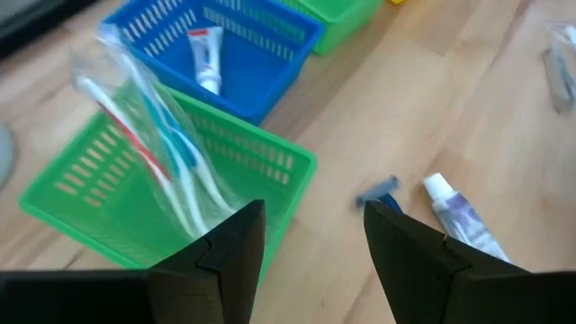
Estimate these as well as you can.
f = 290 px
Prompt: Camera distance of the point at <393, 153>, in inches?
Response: about 10.4 inches

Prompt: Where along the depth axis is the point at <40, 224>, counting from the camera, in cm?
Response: about 22.1 centimeters

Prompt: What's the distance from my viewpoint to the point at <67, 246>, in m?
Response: about 0.216 meters

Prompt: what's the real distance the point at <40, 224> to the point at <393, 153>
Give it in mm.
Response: about 294 millimeters

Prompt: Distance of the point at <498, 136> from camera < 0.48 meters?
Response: yes

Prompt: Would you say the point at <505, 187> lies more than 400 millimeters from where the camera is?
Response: no

